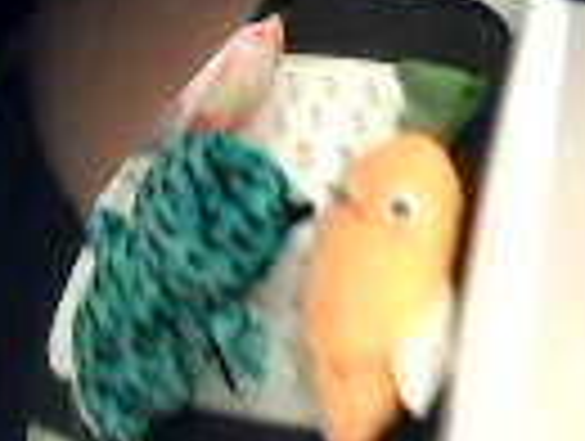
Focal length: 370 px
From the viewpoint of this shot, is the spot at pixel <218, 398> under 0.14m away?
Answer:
no
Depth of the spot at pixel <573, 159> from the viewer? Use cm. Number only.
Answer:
22.6
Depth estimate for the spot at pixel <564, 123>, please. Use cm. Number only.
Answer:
23.8
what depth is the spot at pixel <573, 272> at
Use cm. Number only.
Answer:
19.8
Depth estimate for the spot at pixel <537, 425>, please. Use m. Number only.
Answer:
0.171
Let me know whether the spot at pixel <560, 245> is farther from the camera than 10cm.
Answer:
yes
